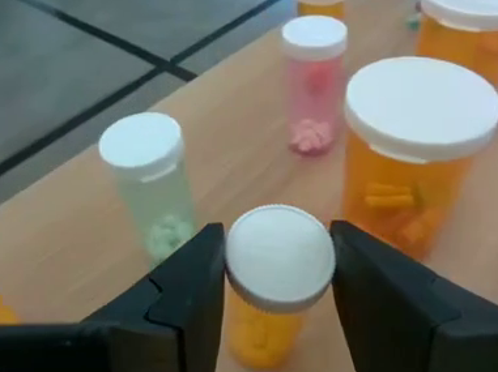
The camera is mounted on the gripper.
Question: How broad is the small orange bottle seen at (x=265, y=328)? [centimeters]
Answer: 2.2

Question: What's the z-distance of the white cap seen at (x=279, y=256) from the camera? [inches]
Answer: 4.0

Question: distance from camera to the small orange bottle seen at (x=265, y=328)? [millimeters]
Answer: 120

